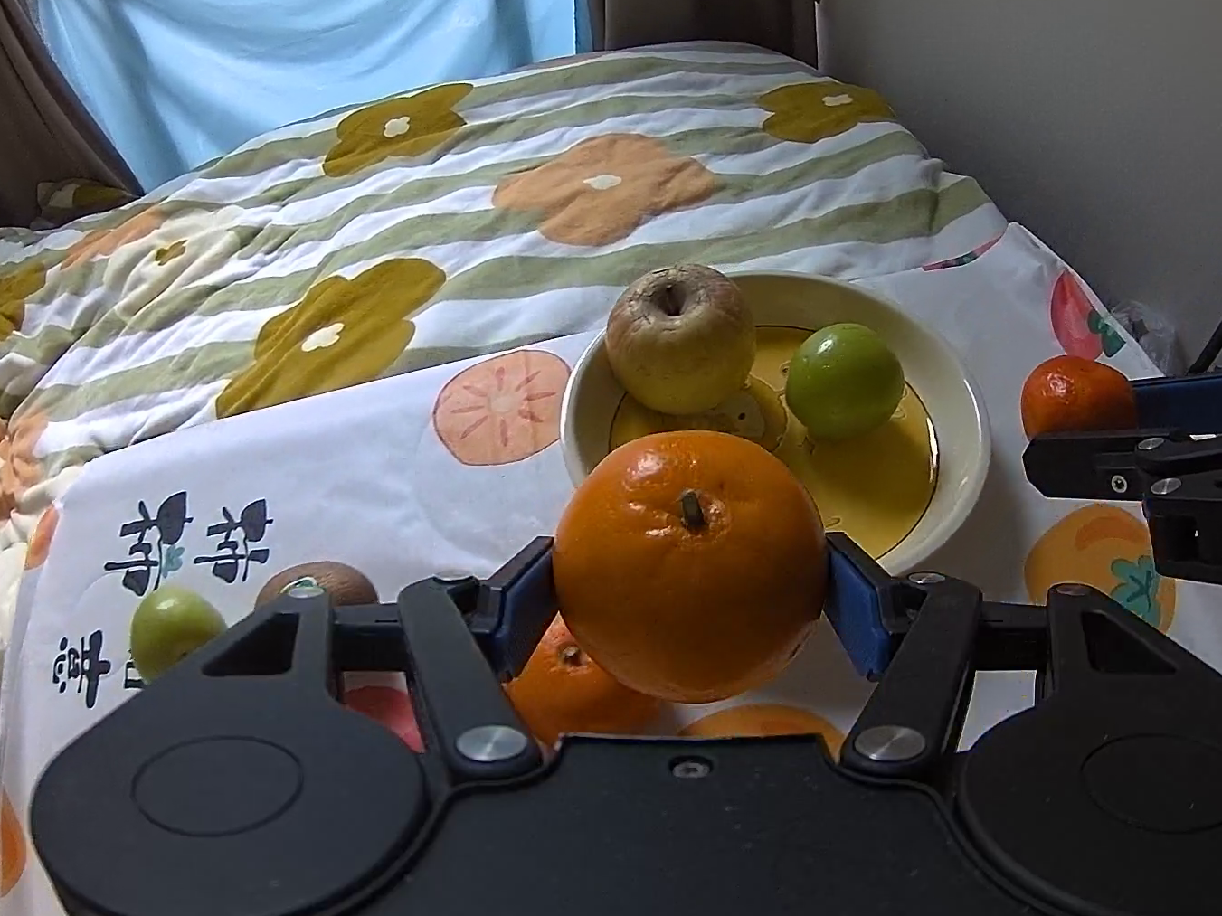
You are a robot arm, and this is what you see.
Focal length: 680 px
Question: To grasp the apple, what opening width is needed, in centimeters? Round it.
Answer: 7 cm

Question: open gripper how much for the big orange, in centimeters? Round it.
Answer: 5 cm

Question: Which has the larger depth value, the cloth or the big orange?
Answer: The cloth

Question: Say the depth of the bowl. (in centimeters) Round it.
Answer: 30 cm

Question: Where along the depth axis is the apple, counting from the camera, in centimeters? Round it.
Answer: 30 cm

